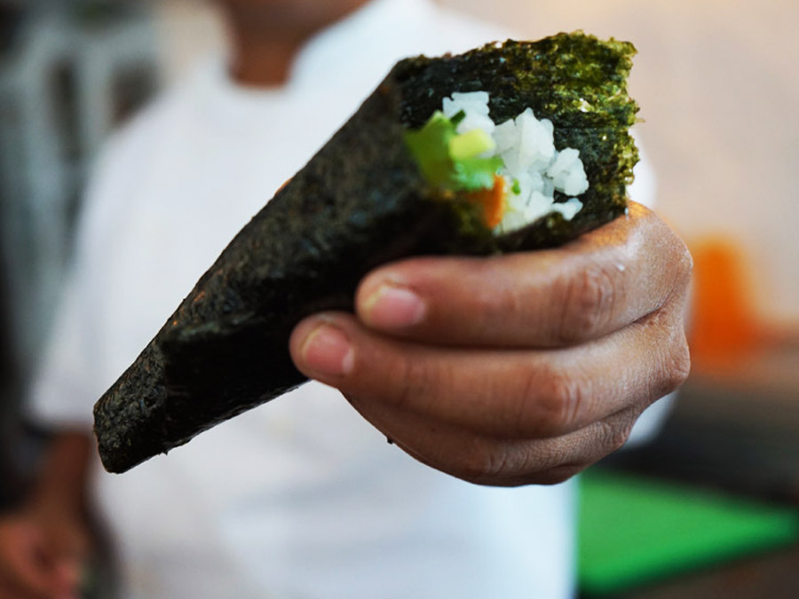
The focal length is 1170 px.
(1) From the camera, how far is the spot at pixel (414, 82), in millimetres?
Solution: around 243 mm
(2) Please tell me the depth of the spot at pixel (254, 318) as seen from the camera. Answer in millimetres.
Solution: around 254 mm
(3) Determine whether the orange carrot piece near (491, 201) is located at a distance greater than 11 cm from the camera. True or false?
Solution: true
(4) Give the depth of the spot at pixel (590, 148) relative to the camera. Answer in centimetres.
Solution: around 26.3 cm
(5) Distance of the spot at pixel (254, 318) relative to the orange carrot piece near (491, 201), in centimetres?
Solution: around 5.8 cm
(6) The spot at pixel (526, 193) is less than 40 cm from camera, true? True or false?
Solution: true
